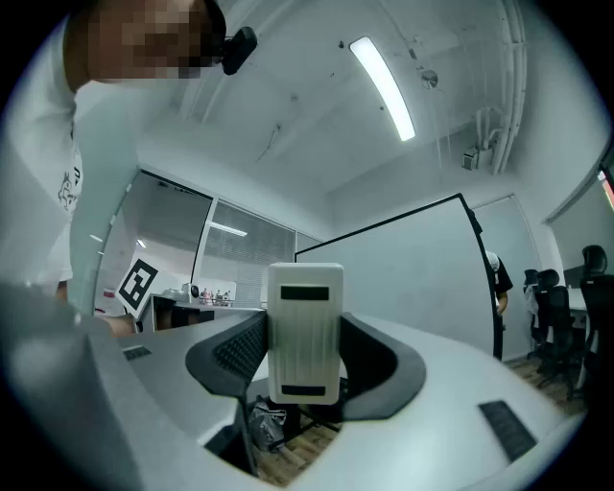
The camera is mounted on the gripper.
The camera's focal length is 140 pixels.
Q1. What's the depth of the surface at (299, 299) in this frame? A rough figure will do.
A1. Its depth is about 0.1 metres.

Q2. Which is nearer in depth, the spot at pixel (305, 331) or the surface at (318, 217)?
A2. The spot at pixel (305, 331), by the look of it.

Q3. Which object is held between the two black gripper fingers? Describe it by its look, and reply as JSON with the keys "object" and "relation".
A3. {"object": "pale rectangular block with two black strips", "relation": "between the gripper fingers"}

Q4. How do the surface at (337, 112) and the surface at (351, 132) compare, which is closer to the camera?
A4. The nearer one is the surface at (337, 112).

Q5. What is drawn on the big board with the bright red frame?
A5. The board's frame is black, not red, and the board looks blank.

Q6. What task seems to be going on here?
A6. A gripper is holding a pale rectangular object above a white table, seemingly to pick it up or move it.

